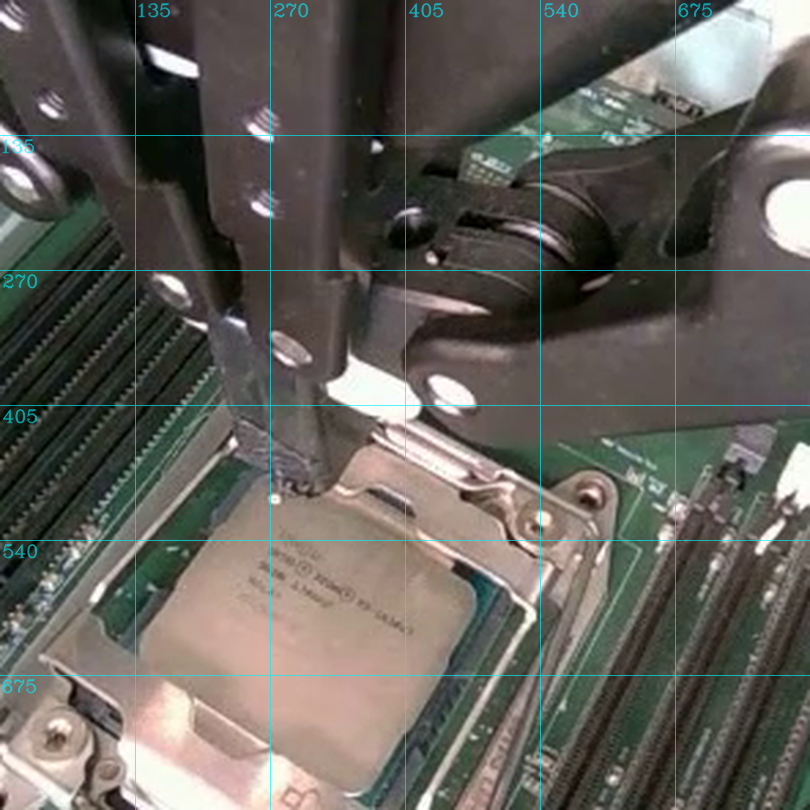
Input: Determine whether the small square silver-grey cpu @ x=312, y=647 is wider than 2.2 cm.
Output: Yes.
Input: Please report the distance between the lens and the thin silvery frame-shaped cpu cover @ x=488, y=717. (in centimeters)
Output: 17 cm.
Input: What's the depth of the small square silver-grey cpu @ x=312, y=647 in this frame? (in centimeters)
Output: 17 cm.
